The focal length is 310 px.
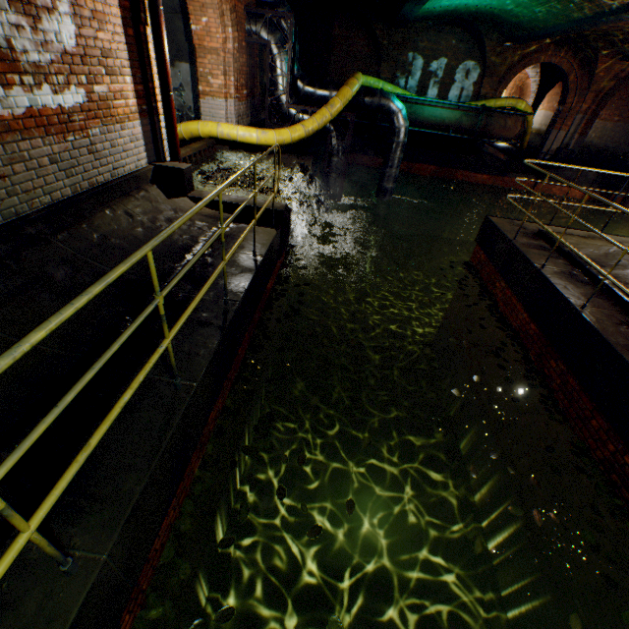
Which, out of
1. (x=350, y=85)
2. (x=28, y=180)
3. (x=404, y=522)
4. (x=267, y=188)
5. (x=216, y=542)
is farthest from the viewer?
(x=350, y=85)

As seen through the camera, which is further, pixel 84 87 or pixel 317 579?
pixel 317 579

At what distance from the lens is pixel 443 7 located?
1095 cm

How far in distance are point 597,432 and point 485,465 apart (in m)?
2.72

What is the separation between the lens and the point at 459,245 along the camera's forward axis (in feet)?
59.1

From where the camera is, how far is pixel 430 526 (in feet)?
21.0

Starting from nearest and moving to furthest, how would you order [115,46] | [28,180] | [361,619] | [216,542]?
[28,180] < [115,46] < [216,542] < [361,619]

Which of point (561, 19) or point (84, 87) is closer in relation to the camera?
point (84, 87)

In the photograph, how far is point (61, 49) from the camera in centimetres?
346

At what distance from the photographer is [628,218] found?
14195 mm

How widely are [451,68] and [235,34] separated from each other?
1262 cm

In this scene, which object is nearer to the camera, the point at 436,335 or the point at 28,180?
the point at 28,180

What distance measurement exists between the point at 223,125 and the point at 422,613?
37.1 ft

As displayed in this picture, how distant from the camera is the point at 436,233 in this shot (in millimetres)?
17969

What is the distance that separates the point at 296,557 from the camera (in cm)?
587

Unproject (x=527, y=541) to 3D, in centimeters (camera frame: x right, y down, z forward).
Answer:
(331, 352, 489)

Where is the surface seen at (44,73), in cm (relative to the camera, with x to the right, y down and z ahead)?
(-285, -255, 332)

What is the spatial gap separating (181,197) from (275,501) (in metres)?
6.14

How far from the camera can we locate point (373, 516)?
22.0 ft

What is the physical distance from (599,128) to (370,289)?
20.4m

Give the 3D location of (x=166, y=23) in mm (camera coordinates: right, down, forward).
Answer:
(-3695, -7279, 7855)

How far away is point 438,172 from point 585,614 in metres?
16.7

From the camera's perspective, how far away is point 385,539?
251 inches
